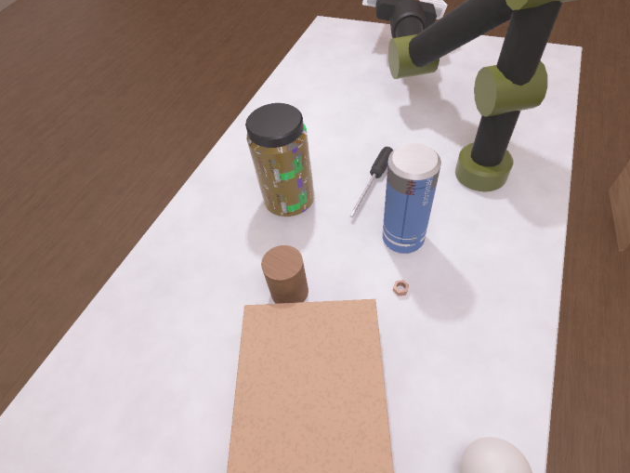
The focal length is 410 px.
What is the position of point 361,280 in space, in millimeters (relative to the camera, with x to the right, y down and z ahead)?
(56, 53, 492)

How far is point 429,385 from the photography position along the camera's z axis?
410 millimetres

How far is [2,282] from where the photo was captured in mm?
1706

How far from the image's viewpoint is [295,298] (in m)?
0.463

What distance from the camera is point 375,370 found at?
1.271 ft

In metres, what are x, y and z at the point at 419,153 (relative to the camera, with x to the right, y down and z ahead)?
(0.107, -0.084, 0.422)

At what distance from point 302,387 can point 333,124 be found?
0.438 metres

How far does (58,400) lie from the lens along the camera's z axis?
0.434 meters

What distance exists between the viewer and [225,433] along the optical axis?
0.399 meters

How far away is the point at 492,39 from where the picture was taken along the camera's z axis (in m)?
0.790

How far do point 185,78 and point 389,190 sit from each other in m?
2.437

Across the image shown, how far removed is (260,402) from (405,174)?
0.258 m

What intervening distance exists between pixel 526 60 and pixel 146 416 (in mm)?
529

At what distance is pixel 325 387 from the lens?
382 millimetres

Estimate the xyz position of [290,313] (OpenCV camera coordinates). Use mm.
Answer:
(-26, 81, 432)

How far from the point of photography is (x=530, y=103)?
462 millimetres

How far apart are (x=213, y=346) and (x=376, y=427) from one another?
0.200 metres
